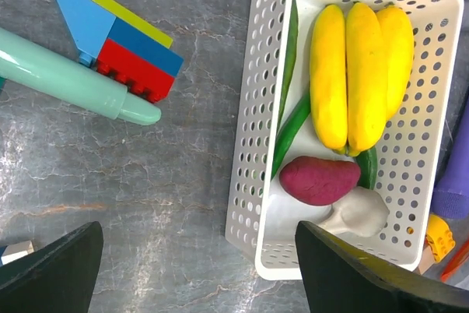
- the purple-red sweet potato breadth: 0.047 m.
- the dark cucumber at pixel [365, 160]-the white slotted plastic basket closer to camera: The white slotted plastic basket.
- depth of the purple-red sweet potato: 0.335 m.
